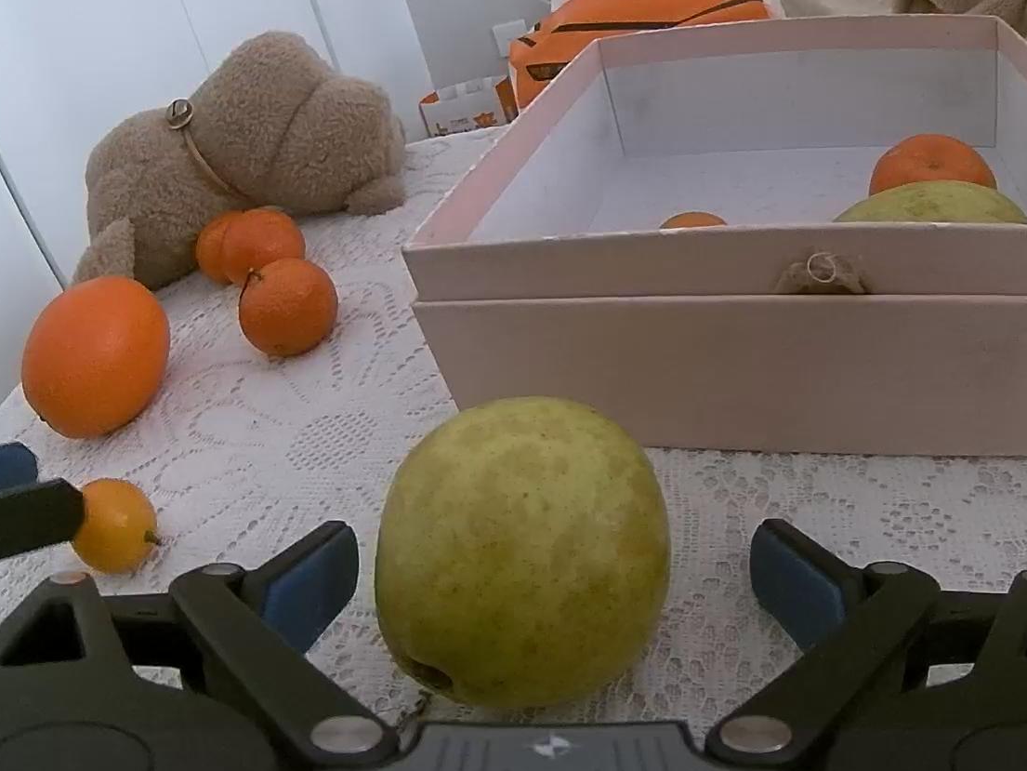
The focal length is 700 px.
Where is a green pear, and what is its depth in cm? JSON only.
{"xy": [523, 551], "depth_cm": 10.2}
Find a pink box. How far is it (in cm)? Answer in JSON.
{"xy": [796, 354], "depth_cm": 15.2}
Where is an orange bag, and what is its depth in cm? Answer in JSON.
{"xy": [638, 10], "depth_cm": 33.5}
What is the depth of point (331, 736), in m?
0.05
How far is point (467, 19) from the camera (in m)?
1.57
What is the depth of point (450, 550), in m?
0.10
